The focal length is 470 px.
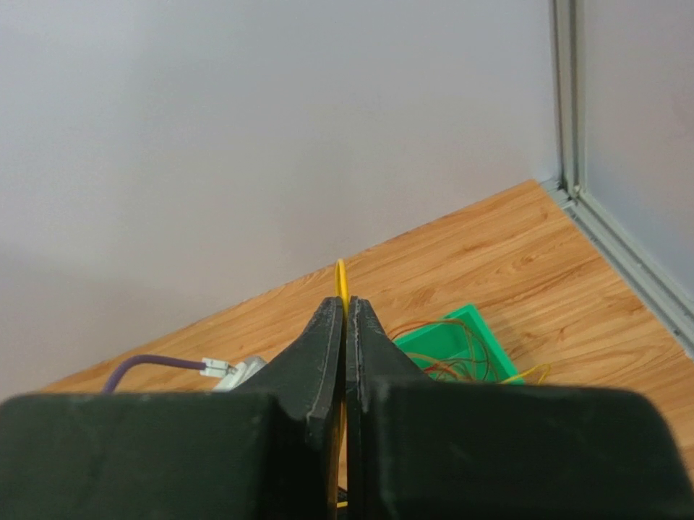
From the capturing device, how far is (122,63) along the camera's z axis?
0.527 meters

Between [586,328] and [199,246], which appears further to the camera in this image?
[199,246]

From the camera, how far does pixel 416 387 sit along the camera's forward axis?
34 millimetres

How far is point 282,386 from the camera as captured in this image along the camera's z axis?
0.082m

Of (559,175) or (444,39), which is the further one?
(559,175)

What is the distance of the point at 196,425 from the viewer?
33mm

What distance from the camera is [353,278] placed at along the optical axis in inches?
30.29

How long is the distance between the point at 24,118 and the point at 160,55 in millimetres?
180

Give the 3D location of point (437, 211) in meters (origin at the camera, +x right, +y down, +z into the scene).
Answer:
(0.150, -0.081, 0.776)

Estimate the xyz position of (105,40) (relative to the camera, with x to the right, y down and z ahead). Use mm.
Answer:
(-267, -243, 508)

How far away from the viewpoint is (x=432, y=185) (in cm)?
73.6

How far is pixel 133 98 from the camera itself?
555 mm

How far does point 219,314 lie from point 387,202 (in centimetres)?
35.6

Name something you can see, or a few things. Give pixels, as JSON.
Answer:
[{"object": "yellow cable", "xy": [341, 276]}]

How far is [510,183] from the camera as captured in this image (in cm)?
76.7

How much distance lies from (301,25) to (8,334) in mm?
686

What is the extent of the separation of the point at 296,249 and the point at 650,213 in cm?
50.9

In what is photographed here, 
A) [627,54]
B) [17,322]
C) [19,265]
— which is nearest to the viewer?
[627,54]
